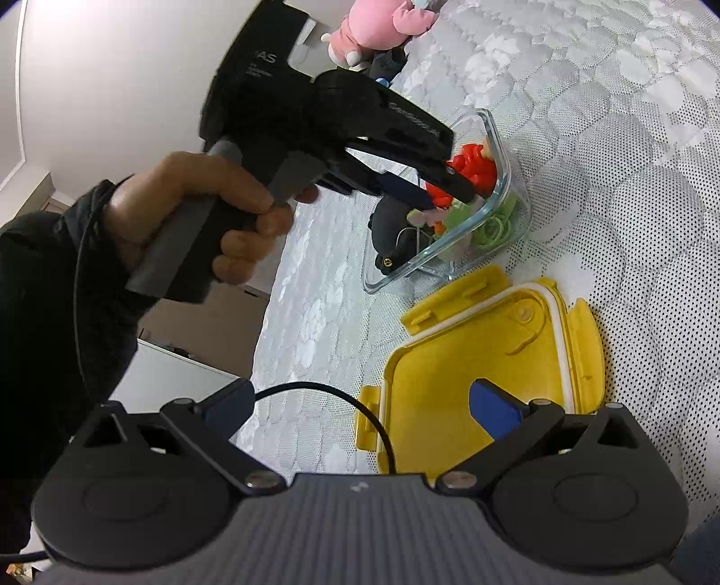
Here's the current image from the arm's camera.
The difference in camera distance, the spot at pixel <132, 387> minus the spot at pixel <123, 427>, is 48.7 inches.
From where the picture was taken, the spot at pixel <315, 115> is about 5.7 inches away.
The camera depth at the spot at pixel <317, 290> is 22.7 inches.
Of the pair the spot at pixel <298, 446> and the spot at pixel <224, 262>, the one farther out is the spot at pixel <298, 446>.
The spot at pixel <614, 422> sits 2.7 inches from the camera.
